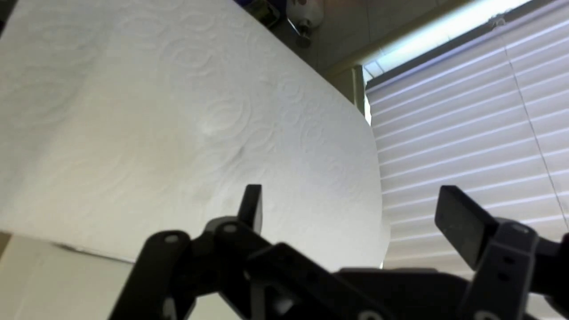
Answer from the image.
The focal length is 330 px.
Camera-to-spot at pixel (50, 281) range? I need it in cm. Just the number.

22.5

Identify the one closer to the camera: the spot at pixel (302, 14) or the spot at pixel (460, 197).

spot at pixel (460, 197)

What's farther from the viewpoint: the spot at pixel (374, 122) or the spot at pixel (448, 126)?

spot at pixel (374, 122)

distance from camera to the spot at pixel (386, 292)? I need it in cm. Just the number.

8.7

